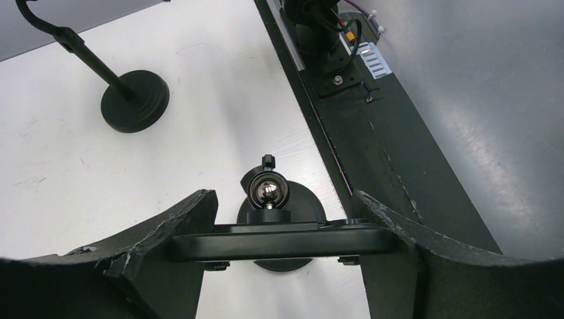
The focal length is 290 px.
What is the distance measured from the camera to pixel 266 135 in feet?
1.388

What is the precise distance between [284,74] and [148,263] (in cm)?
41.5

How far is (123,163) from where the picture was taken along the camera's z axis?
43.9cm

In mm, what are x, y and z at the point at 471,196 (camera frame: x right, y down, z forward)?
(232, 42, 358)

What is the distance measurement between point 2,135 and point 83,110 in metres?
0.146

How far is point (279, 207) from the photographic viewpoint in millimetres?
182

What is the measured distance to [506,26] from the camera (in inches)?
17.09

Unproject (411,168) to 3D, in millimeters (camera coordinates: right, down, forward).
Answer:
(164, 7, 377)

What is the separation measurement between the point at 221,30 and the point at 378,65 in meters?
0.280

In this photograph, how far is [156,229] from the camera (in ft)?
0.302

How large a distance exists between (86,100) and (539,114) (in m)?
0.694

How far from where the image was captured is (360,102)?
1.380ft

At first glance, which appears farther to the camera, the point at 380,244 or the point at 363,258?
the point at 363,258

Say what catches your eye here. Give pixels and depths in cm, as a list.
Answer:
- shiny silver ball [269, 193]: 18.2 cm

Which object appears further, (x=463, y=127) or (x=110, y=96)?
(x=110, y=96)

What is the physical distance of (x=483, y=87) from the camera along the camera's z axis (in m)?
0.407

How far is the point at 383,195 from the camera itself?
37.0 centimetres

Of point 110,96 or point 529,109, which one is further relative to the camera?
point 110,96
